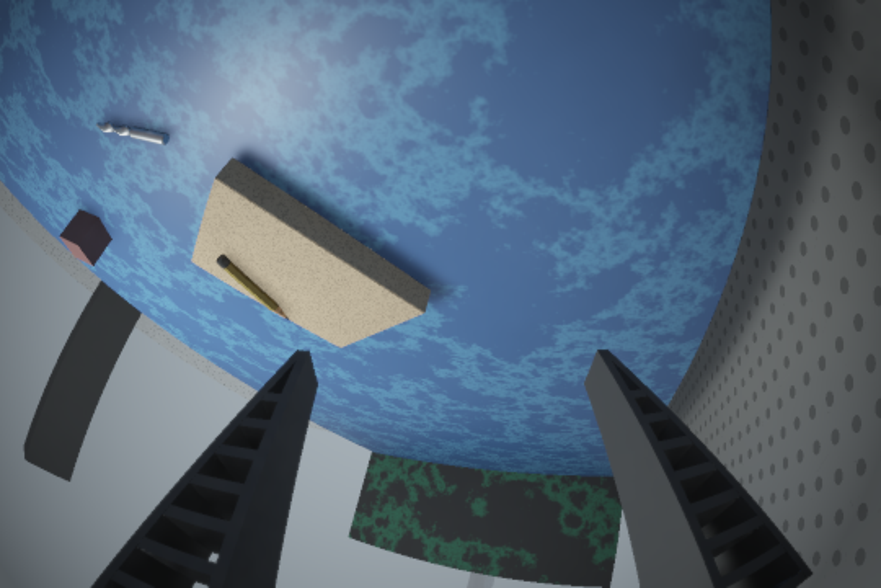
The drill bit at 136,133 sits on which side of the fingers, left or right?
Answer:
left
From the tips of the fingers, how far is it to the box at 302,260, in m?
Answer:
0.175 metres
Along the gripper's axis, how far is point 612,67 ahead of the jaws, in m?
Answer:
0.073 metres
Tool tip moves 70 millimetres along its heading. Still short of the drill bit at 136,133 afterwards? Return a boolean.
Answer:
true
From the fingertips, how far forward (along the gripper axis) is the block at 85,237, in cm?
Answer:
19.9 centimetres
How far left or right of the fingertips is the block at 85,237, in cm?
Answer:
left 39.9 centimetres
